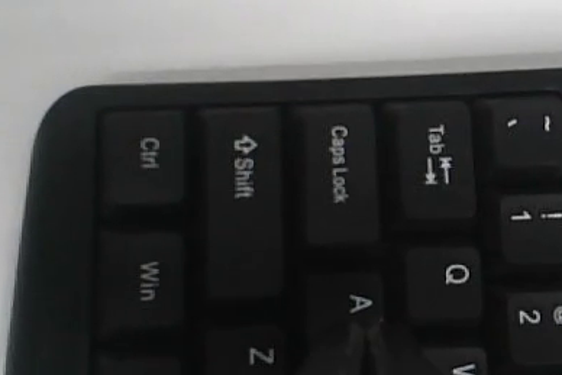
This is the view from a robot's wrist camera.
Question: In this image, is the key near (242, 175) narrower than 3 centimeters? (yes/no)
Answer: Yes.

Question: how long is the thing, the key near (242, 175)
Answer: Approx. 4 centimeters.

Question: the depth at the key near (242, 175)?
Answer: Approx. 14 centimeters.

